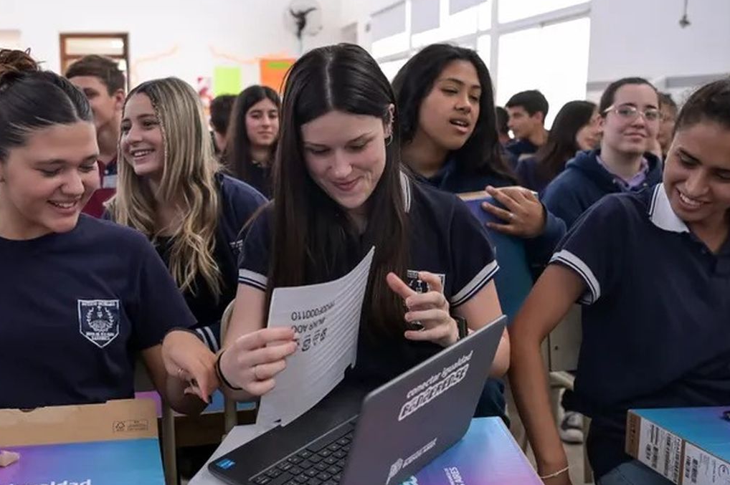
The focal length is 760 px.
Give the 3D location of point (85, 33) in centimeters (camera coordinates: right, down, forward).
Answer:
(-357, -268, 949)

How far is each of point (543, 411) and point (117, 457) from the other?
815mm

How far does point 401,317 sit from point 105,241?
524mm

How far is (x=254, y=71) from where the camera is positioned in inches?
397

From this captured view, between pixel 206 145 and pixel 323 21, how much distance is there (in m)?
8.85

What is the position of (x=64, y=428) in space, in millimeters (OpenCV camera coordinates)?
(-408, 253, 999)

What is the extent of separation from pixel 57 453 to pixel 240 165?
2.79 m

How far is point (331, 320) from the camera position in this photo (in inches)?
40.9

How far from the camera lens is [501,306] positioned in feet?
5.46

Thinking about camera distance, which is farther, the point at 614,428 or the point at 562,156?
the point at 562,156

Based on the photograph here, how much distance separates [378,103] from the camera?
1.25 metres

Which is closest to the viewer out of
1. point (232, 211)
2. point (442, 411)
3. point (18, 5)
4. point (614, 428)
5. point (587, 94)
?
point (442, 411)

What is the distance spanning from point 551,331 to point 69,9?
9334 millimetres

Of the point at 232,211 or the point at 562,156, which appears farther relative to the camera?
the point at 562,156

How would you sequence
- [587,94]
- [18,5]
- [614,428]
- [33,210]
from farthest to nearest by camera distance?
[18,5] → [587,94] → [614,428] → [33,210]

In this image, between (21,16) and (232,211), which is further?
(21,16)

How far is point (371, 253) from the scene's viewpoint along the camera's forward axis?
1.08 metres

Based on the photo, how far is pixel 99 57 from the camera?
9.52 ft

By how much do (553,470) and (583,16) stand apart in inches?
168

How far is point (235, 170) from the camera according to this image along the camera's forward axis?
11.9ft

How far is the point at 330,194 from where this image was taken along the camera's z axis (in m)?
1.29

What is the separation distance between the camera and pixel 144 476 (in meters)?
0.90

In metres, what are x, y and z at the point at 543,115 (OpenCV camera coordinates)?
(1.15, -0.82, 5.04)
